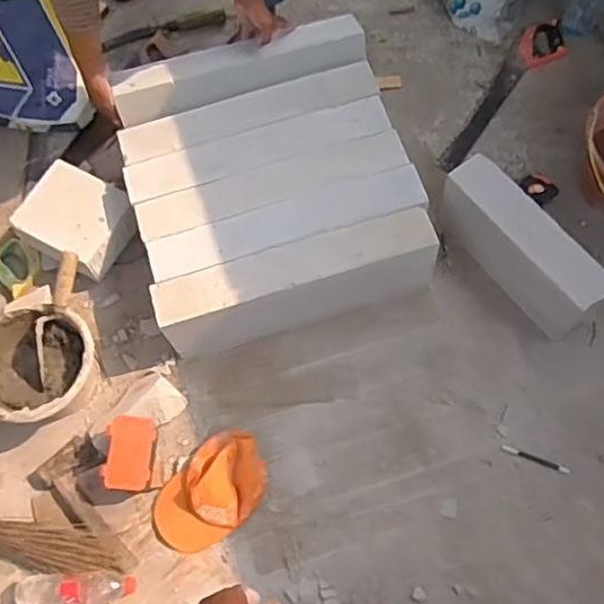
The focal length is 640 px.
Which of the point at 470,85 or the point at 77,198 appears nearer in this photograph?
the point at 77,198

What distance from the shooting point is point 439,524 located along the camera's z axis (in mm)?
1320

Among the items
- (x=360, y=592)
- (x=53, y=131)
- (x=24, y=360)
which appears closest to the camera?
(x=360, y=592)

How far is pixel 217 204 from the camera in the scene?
1.44 metres

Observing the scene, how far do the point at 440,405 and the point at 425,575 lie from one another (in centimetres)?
36.3

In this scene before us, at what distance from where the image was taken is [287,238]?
1.41 m

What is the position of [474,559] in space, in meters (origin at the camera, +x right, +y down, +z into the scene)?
(0.358, 0.533, 1.292)

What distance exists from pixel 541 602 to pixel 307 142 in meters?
1.11

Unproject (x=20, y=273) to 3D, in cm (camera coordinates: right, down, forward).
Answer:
(-68.6, -6.7, 159.9)

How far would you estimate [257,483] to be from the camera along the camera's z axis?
4.392 ft

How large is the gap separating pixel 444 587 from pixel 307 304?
0.68 m

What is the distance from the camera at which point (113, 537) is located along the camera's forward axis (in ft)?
4.29

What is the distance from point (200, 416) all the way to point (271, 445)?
17.5 cm

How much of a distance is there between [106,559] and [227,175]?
2.790 ft

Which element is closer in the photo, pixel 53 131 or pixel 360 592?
pixel 360 592

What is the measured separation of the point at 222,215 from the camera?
1435 millimetres

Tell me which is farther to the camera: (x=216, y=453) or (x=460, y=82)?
(x=460, y=82)

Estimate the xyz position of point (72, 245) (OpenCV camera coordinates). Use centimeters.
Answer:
(-53.3, -13.0, 152.5)

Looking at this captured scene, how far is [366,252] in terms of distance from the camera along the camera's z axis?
1.36m

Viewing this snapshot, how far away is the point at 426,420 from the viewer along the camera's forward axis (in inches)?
55.81

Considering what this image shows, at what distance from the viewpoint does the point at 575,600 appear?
1.25 meters

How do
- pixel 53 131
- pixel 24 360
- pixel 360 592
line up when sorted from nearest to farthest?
1. pixel 360 592
2. pixel 24 360
3. pixel 53 131

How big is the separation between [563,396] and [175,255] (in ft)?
3.02
